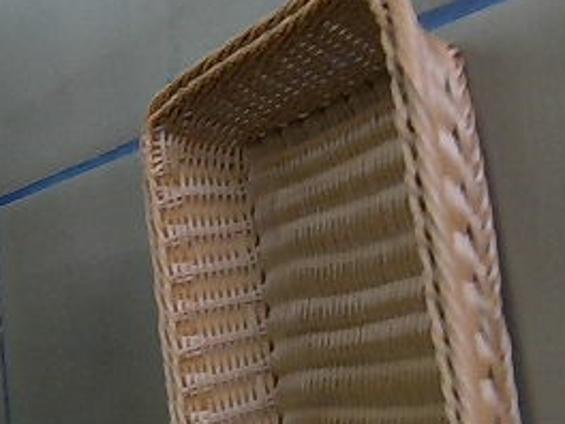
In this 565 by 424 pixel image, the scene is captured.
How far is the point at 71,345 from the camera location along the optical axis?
875 mm

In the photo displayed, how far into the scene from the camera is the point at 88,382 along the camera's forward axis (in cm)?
84.7

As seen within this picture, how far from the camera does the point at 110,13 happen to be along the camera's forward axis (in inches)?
31.48

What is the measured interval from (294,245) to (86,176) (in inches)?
12.17

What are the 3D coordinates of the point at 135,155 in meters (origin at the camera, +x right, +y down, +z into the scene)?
(-0.114, -0.044, 0.767)

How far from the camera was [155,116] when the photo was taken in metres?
0.604

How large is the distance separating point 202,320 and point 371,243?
0.410ft

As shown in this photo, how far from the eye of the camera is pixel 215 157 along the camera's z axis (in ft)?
2.034

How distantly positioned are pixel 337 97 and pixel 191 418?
20.8 centimetres

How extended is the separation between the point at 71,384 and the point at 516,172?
0.535 meters

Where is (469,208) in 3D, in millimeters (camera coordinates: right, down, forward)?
(81, -1, 446)

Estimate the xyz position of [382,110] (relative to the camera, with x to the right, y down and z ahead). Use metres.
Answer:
(0.051, -0.052, 0.527)

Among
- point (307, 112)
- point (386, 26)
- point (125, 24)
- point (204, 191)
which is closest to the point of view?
point (386, 26)

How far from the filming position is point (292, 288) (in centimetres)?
59.3

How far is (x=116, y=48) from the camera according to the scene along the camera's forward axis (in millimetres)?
790

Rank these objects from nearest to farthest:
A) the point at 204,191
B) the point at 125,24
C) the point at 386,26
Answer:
the point at 386,26
the point at 204,191
the point at 125,24

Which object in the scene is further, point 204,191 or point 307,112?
point 204,191

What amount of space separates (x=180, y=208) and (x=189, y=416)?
0.127 m

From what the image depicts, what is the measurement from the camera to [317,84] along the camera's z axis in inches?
21.47

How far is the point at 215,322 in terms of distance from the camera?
1.979 ft

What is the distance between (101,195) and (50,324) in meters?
0.168

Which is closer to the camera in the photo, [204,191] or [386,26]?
[386,26]

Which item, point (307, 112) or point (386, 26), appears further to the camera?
point (307, 112)
